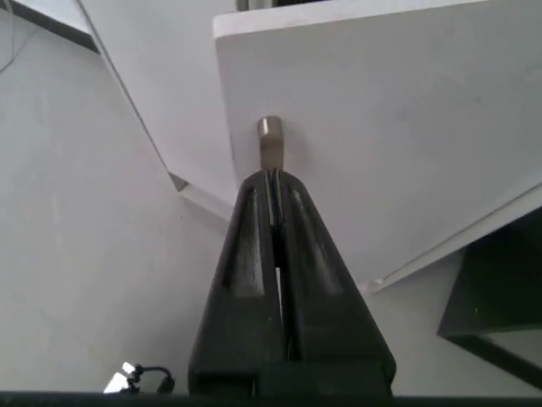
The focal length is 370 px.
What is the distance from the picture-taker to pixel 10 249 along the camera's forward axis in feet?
3.448

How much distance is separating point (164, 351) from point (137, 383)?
9.9 cm

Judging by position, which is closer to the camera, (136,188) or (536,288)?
(536,288)

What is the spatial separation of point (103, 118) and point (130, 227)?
438 mm

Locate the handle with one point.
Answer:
(271, 138)

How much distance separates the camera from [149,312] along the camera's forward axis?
37.99 inches

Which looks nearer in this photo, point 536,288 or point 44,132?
point 536,288

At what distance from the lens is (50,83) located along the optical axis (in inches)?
51.14

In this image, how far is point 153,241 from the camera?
1.053 meters

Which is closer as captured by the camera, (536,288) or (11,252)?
(536,288)

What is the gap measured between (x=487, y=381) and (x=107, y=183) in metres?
1.155

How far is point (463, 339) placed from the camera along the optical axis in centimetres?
91.5

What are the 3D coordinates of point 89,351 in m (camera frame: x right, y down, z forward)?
(-0.471, 0.384, 0.927)

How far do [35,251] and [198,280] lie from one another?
1.657ft

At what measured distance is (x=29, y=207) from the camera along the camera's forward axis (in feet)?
3.655

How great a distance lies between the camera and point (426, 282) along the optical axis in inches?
39.68

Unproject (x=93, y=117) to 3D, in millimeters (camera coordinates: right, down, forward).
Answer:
(-621, -301, 1247)

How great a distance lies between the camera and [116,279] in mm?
1003
